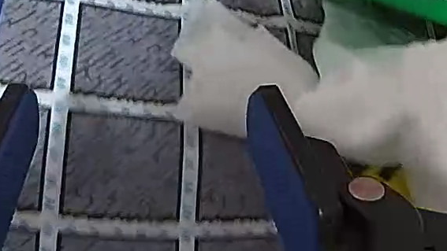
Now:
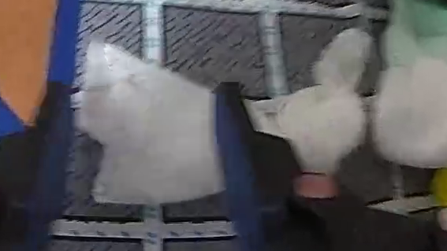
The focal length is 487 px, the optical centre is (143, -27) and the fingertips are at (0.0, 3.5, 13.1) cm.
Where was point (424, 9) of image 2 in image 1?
[353, 27]
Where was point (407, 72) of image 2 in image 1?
[333, 86]
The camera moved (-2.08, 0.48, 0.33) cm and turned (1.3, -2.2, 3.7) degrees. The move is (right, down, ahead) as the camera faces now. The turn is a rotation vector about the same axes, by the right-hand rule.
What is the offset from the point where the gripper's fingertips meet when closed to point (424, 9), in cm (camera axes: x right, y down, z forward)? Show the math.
Match in image 1: (353, 27)
Lens distortion: too large to triangulate
Depth ≈ 15.9 cm
Right of the camera ≈ 10.5 cm
Down from the camera ≈ 1.3 cm
Offset = (right, down, depth) − fingertips = (10.5, 1.3, 15.9) − (0.0, 3.5, 13.1) = (10.5, -2.2, 2.8) cm
Would the fingertips close on that exact spot? no
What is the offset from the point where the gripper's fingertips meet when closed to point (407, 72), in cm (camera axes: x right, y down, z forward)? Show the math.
Match in image 1: (333, 86)
Lens distortion: too large to triangulate
Depth ≈ 13.8 cm
Right of the camera ≈ 8.5 cm
Down from the camera ≈ 3.2 cm
Offset = (right, down, depth) − fingertips = (8.5, 3.2, 13.8) − (0.0, 3.5, 13.1) = (8.5, -0.3, 0.7) cm
Would the fingertips close on that exact spot? no
